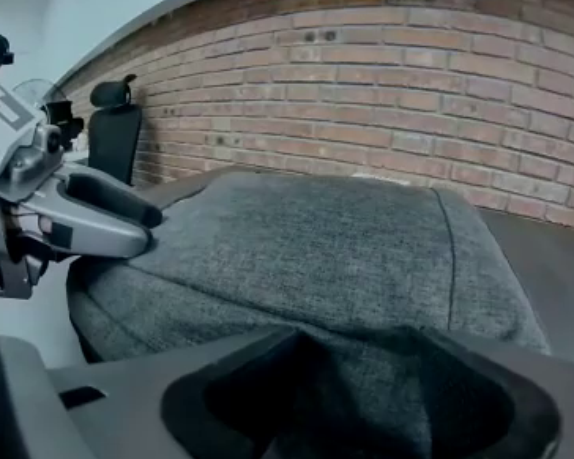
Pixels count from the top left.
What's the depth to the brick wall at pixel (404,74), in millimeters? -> ~496 mm.
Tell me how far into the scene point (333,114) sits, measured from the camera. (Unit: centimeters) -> ~65.0 cm.
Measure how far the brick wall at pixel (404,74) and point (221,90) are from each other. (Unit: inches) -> ~26.4 in.
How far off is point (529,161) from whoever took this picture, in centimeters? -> ~38.5 cm.
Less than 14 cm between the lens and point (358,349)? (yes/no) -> Yes.
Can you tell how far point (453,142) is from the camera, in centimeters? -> ~48.9 cm.
